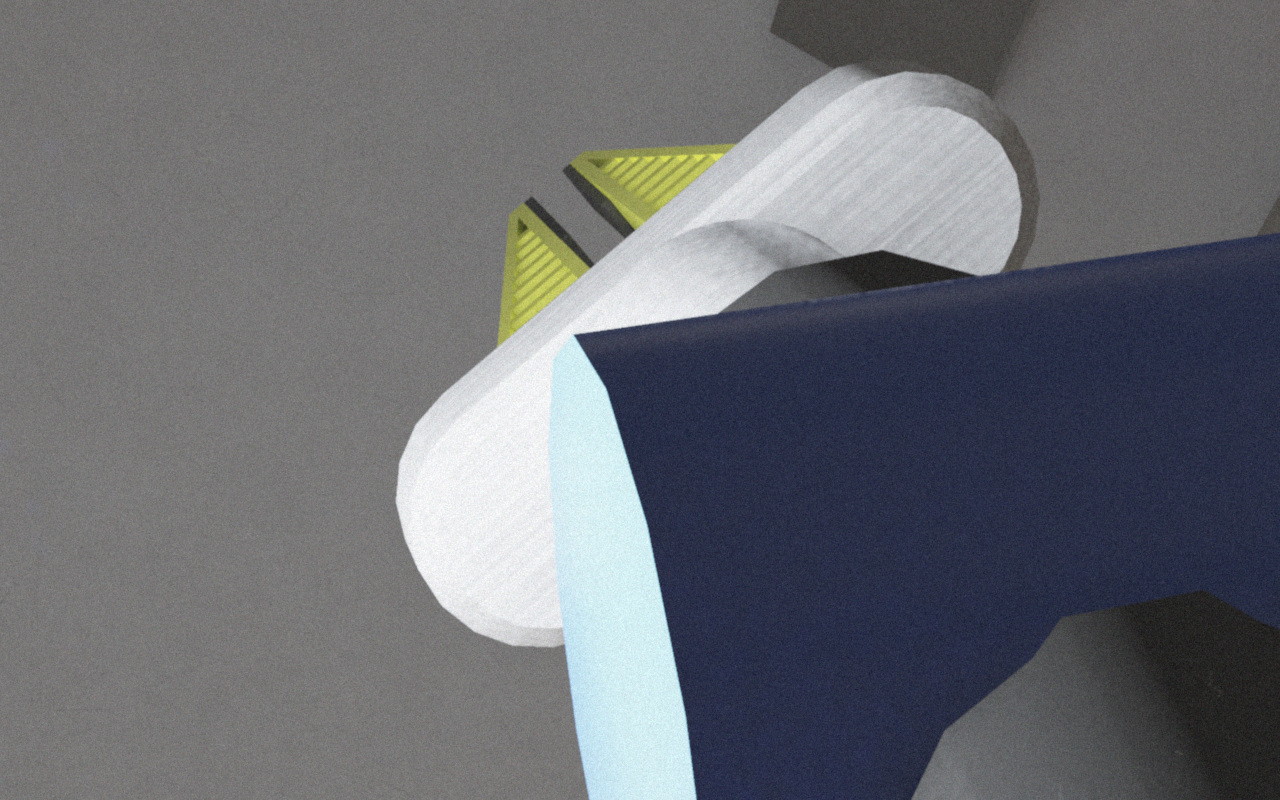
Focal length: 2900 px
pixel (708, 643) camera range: 28cm
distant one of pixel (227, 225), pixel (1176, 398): pixel (227, 225)
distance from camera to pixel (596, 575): 33cm
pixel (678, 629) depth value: 28cm
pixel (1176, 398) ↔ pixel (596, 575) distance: 7cm
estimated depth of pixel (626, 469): 29cm
